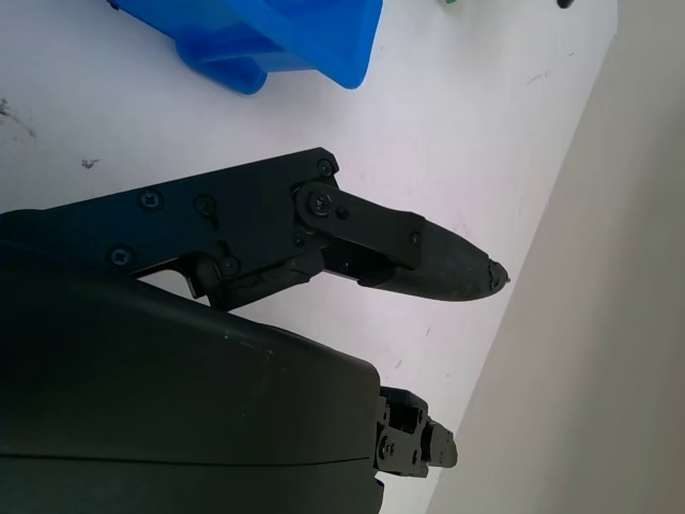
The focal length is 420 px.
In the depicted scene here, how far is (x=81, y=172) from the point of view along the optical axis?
0.160m

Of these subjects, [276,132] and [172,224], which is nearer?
[172,224]

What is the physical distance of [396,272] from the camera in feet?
0.323

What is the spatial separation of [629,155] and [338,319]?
70.4cm

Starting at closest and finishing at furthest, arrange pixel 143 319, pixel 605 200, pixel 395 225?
1. pixel 143 319
2. pixel 395 225
3. pixel 605 200

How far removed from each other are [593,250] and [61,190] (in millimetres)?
759

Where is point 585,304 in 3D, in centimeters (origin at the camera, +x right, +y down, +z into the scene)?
(38.8, 7.7, 69.2)

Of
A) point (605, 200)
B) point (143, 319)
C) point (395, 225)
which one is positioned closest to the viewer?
point (143, 319)

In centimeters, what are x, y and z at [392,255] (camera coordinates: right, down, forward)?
(0.9, -0.1, 9.5)

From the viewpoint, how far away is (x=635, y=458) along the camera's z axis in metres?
0.640

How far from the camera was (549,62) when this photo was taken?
0.551 m

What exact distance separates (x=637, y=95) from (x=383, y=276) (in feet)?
2.911

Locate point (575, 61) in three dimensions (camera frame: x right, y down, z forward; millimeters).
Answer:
(345, -302, 641)

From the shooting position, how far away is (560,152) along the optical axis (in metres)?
0.671

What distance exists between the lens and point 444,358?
18.09 inches

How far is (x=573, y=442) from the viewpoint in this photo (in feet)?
2.116

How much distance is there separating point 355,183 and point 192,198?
223 mm

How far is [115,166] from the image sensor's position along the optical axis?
168 millimetres

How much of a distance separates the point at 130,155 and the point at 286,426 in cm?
14.6

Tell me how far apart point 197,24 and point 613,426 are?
766 mm

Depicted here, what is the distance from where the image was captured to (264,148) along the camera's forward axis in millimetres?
225

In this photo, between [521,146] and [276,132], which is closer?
[276,132]
